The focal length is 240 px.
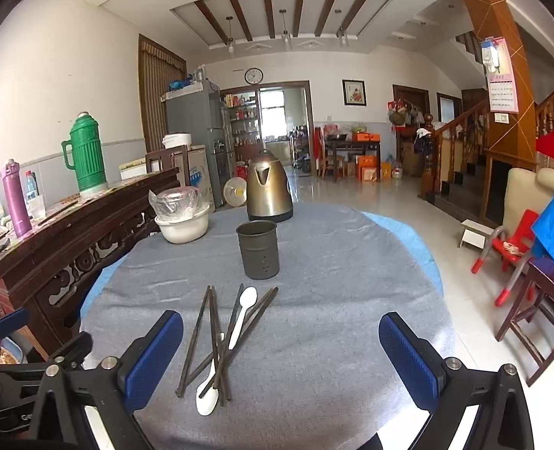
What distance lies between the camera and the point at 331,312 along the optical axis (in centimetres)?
35.0

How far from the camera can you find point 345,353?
27.0 cm

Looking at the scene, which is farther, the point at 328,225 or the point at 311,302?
the point at 328,225

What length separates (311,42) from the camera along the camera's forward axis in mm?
3229

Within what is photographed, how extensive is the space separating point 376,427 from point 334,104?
4.768 meters

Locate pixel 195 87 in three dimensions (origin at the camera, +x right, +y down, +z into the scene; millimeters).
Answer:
(-1030, -1769, 2530)

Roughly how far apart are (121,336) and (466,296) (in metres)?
1.589

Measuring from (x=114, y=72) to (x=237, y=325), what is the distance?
8.357ft

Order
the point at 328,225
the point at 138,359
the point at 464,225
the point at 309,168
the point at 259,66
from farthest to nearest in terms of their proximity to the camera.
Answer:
the point at 309,168
the point at 259,66
the point at 464,225
the point at 328,225
the point at 138,359

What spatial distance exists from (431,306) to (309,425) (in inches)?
10.60

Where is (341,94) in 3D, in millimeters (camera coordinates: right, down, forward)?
(1230, -2553, 3971)

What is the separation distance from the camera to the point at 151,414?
18.9 cm

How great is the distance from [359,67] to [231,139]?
291.2 centimetres

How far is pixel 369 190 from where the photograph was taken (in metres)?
3.332

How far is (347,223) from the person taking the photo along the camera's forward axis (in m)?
0.684

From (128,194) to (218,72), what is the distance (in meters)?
4.287

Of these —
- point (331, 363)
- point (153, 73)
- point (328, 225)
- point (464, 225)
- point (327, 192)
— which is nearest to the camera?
point (331, 363)

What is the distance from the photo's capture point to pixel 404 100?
153.73 inches

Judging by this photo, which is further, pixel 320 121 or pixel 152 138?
pixel 320 121

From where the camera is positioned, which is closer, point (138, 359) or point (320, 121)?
point (138, 359)

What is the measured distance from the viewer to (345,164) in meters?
4.222

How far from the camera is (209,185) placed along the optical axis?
9.051ft

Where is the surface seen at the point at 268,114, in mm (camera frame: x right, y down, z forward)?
(-166, -2200, 4354)
